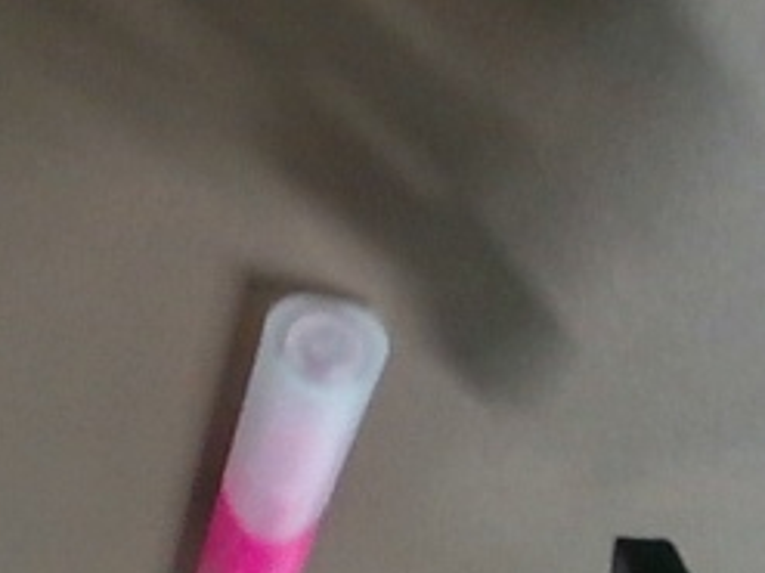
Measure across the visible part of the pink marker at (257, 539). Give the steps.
True span: about 1.4 cm
Edges: (212, 521), (304, 558)
Span in pixels = sqrt((304 - 212)^2 + (558 - 521)^2) = 99 px
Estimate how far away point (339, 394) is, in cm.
14.8
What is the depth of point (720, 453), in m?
0.17
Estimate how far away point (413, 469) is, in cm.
17.1
